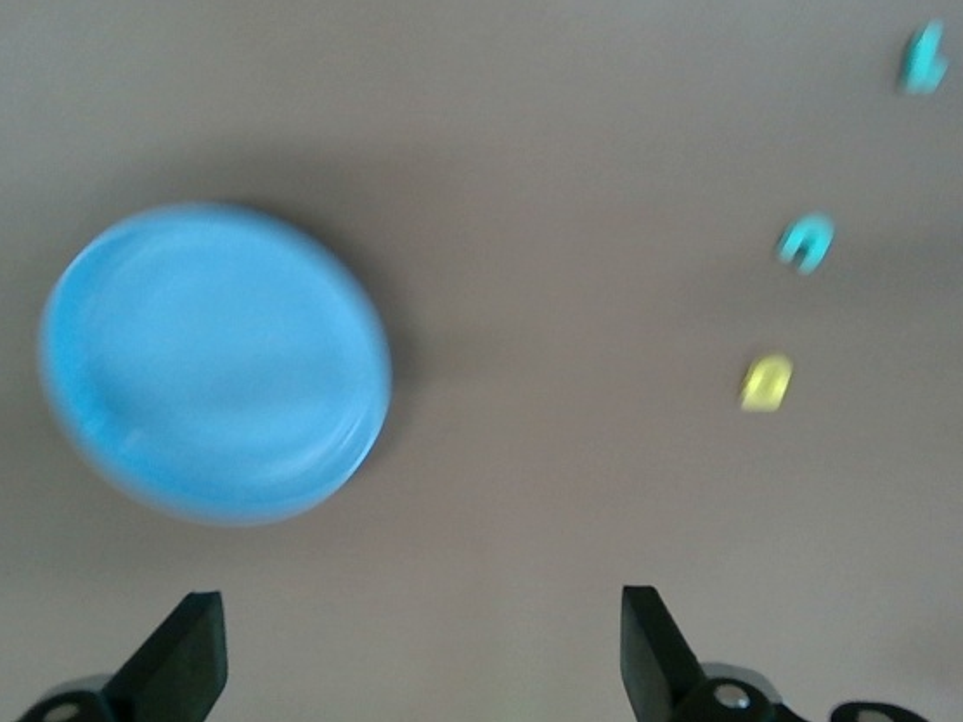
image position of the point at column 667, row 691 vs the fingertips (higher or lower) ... Lower.
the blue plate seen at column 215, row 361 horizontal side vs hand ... Left.
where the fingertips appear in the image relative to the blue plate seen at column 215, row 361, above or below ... Below.
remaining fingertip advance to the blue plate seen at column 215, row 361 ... 24.9 cm.
